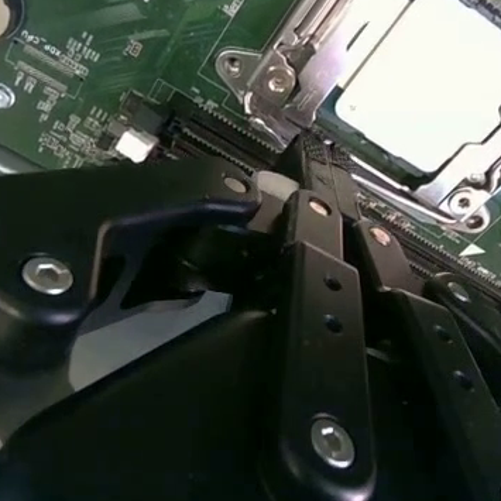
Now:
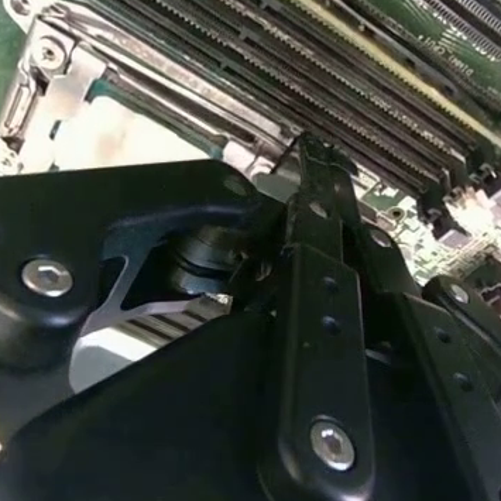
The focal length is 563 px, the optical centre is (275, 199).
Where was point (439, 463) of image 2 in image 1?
on the gripper
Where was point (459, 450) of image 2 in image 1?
on the gripper
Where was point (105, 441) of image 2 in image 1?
on the gripper
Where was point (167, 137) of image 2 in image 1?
[491, 39]
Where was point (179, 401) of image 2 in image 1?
on the gripper
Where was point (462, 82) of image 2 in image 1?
out of view
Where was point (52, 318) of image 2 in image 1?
on the gripper
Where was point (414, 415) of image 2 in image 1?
on the gripper
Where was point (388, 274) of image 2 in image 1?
on the gripper
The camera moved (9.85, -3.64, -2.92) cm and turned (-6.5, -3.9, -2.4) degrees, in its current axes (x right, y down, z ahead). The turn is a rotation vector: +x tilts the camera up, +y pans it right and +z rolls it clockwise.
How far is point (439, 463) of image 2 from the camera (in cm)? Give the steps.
Same point in image 1: it moves with the camera, so can't triangulate
Estimated depth ≈ 7.1 cm
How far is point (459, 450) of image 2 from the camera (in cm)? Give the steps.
Same point in image 1: it moves with the camera, so can't triangulate
Estimated depth ≈ 6.9 cm
